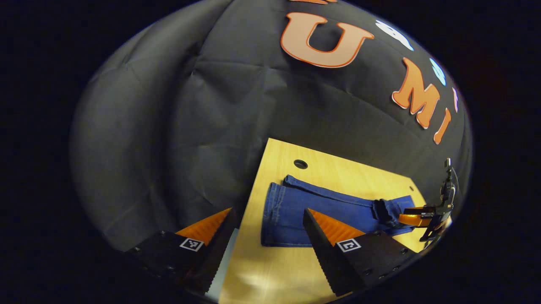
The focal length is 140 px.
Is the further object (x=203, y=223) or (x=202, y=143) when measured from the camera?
(x=202, y=143)

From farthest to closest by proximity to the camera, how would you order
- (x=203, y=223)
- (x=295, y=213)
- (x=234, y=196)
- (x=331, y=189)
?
1. (x=234, y=196)
2. (x=331, y=189)
3. (x=295, y=213)
4. (x=203, y=223)

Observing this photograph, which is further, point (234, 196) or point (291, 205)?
point (234, 196)

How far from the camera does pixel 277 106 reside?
18.87 inches

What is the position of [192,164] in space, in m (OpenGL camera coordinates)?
(-0.334, -0.052, -0.513)

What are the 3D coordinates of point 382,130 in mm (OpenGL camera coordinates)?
(516, 126, -454)

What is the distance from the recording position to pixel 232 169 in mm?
606

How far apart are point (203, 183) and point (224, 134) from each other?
287 millimetres

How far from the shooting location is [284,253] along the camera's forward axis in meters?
0.21

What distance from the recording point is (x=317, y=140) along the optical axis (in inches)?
22.63

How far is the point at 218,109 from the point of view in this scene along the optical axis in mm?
443

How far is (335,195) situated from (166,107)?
24.95 inches

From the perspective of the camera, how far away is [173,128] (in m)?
0.39

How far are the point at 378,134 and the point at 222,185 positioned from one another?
79.8 centimetres

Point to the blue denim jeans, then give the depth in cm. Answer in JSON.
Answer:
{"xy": [275, 215], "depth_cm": 28.0}

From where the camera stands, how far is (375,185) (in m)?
0.48

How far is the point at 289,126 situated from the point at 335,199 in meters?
0.36

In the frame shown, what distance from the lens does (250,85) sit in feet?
1.35
